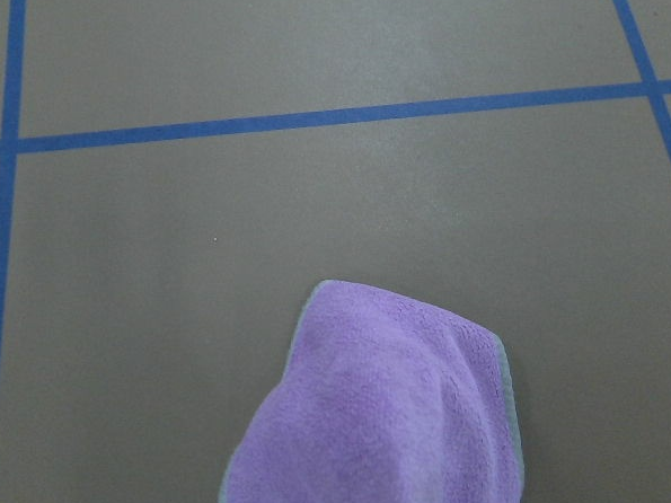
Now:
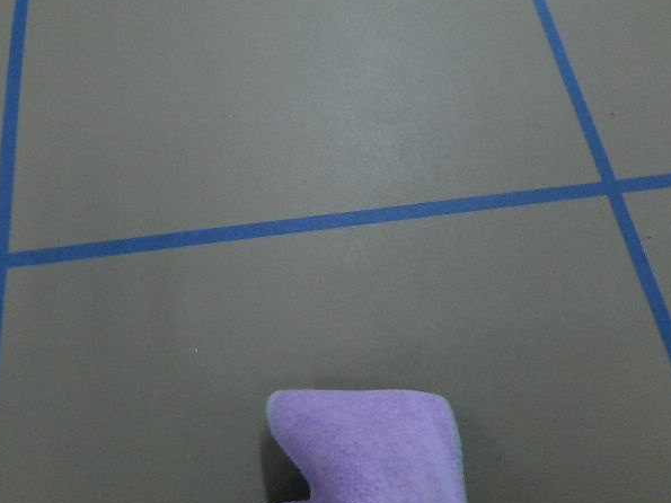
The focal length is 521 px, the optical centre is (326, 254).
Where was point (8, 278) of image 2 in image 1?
[18, 165]
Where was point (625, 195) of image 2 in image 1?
[666, 96]
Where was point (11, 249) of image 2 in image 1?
[21, 136]
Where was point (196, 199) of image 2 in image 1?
[215, 89]
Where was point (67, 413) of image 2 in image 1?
[81, 299]
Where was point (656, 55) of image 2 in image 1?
out of view
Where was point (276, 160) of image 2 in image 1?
[299, 52]
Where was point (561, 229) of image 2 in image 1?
[598, 129]
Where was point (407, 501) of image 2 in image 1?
[440, 378]
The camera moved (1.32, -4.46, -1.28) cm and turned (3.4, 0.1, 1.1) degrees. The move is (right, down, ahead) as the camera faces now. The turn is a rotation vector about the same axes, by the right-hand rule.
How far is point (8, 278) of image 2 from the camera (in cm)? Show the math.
Match in image 1: (18, 165)
Lens distortion: small
With the camera's turn undone = (18, 165) rotated by (-3.4, -0.1, -1.1) degrees = (18, 202)
Parallax in y = 202 - 278 = -76 px
Pixels from centre = 202 - 254 = -52 px
Depth = (focal length × move down - pixels from centre × move ahead) / parallax = (521 × (-4.46) - (-52) × (-1.28)) / (-76) = (-2323.66 - 66.56) / (-76) = -2390.22 / (-76) = 31.5 cm
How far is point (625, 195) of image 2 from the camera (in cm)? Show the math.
Match in image 1: (666, 96)
Lens distortion: small
With the camera's turn undone = (666, 96) rotated by (-3.4, -0.1, -1.1) degrees = (656, 123)
Parallax in y = 123 - 195 = -72 px
Pixels from centre = 123 - 254 = -131 px
Depth = (focal length × move down - pixels from centre × move ahead) / parallax = (521 × (-4.46) - (-131) × (-1.28)) / (-72) = (-2323.66 - 167.68) / (-72) = -2491.34 / (-72) = 34.6 cm
